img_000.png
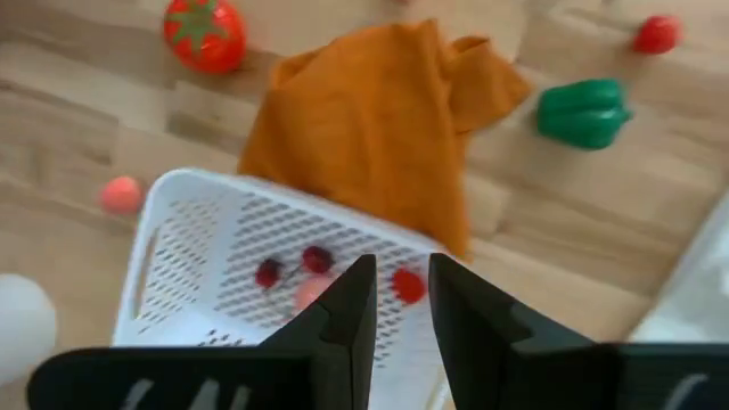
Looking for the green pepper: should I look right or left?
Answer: right
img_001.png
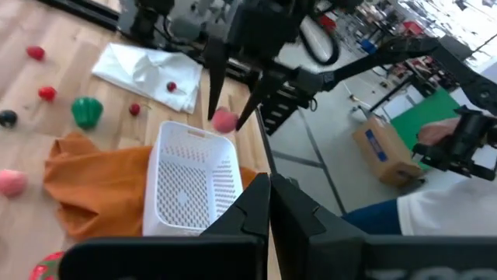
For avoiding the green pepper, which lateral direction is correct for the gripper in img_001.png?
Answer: right
